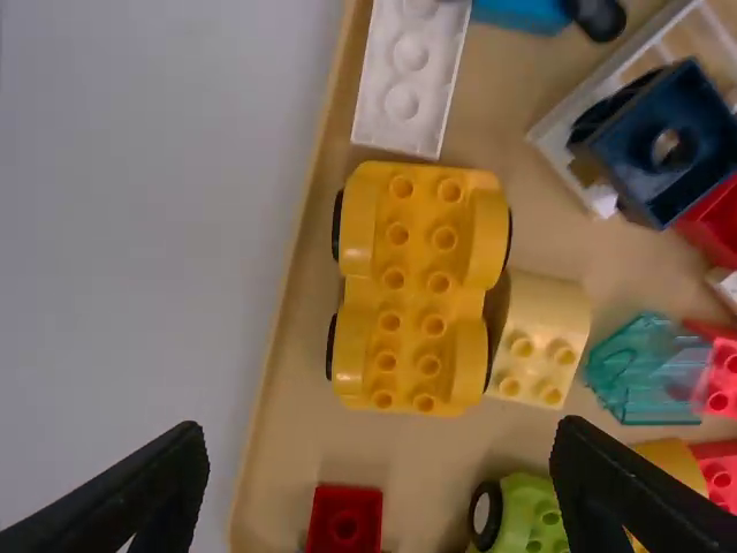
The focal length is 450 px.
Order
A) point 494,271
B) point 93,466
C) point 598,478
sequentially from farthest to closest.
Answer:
point 93,466 > point 494,271 > point 598,478

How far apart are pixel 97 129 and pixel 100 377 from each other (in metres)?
0.11

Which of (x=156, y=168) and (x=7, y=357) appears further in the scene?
(x=7, y=357)

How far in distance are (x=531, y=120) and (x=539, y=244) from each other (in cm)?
4.8

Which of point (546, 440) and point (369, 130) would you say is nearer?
point (369, 130)

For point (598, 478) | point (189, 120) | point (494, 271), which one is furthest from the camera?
point (189, 120)

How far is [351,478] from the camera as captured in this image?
0.22 m

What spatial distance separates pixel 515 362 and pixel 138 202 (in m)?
0.17

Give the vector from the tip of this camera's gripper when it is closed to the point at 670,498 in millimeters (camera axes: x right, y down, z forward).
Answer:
(39, -5, -34)

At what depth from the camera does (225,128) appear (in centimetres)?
17.7

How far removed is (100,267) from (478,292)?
6.41 inches

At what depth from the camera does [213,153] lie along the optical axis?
181 millimetres

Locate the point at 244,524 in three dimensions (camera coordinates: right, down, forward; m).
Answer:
(-0.068, 0.124, 0.227)

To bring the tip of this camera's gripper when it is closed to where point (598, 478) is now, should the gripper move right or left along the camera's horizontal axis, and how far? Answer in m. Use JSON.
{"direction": "right", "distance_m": 0.037}

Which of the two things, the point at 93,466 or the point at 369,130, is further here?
the point at 93,466

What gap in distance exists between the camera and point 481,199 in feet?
0.50

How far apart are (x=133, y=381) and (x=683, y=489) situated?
0.717ft

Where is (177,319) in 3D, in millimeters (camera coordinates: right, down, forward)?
(-90, 17, 201)

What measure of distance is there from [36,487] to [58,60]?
0.685 ft

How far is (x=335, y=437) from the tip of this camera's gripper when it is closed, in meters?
0.12

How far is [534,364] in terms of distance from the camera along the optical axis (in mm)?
170

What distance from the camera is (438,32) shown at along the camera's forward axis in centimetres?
15.7

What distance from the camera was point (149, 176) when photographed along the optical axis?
0.610 feet

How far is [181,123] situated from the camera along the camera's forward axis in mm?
179

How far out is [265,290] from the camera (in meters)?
0.19

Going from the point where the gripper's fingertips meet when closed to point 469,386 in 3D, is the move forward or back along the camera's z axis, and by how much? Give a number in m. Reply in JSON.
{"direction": "forward", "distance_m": 0.061}

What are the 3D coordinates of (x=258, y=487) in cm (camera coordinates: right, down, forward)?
(-5.9, 10.2, 22.1)
